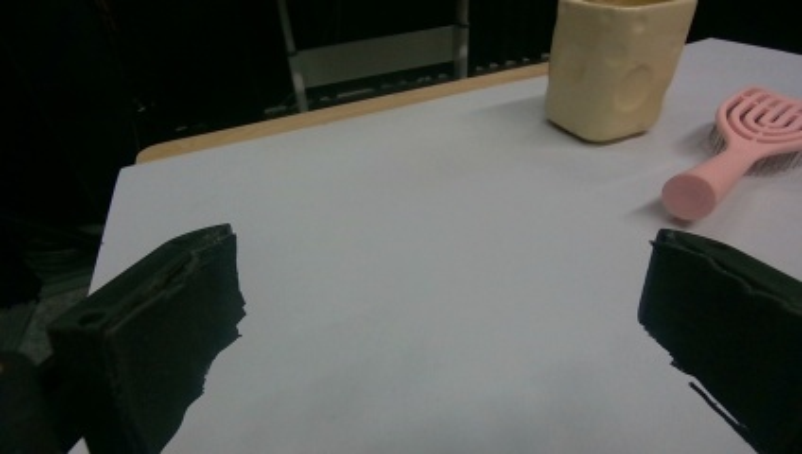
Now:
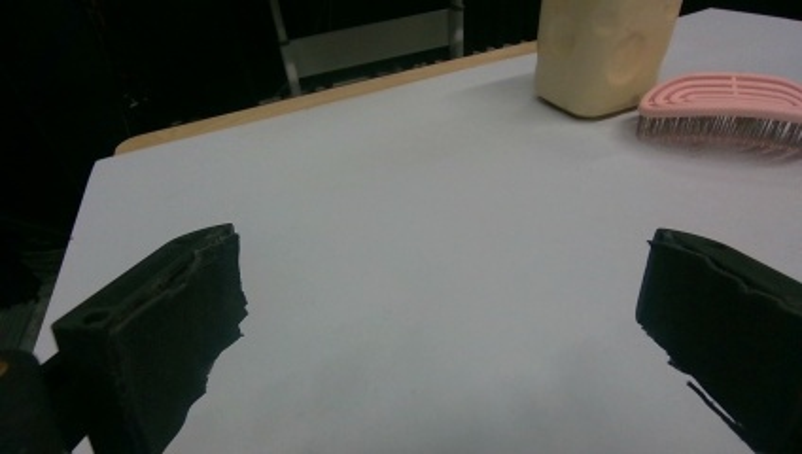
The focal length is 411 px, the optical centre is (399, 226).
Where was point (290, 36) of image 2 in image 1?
[298, 47]
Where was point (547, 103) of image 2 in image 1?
[557, 126]
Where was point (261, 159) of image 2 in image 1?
[283, 172]
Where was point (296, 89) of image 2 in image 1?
[301, 99]
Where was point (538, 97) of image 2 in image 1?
[548, 120]
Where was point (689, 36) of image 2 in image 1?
[691, 65]
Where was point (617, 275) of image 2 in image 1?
[626, 294]
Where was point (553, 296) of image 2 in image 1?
[566, 312]
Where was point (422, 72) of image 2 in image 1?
[434, 91]
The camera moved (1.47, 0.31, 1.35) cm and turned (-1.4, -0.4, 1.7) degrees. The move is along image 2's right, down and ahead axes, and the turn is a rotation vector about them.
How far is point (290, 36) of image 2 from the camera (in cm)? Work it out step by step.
In image 1: (298, 47)
Lens distortion: small
Corrected for the turn = (298, 47) rotated by (1.4, 0.4, -1.7) degrees = (294, 38)
Shift in x = 294 − 290 = 4 px, too small to triangulate
Depth ≈ 161.1 cm
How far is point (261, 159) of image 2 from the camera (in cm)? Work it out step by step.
In image 1: (283, 172)
Lens distortion: small
Corrected for the turn = (283, 172) rotated by (1.4, 0.4, -1.7) degrees = (284, 165)
Shift in x = 284 − 261 = 23 px
Pixels from centre = 284 − 399 = -115 px
Depth = (focal length × move right − pixels from centre × move ahead) ÷ shift = (411 × 1.47 − (-115) × 1.35) ÷ 23 = (604.17 − (-155.25)) ÷ 23 = 759.42 ÷ 23 = 33.0 cm
